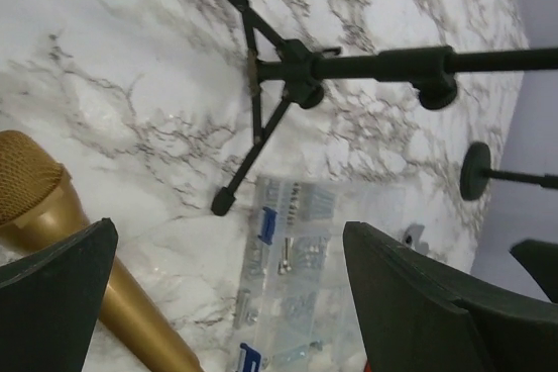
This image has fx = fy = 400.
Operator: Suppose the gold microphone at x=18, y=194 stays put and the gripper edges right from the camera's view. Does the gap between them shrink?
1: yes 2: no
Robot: 2
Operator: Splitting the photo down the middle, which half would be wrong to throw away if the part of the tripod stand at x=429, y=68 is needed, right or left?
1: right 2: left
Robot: 1
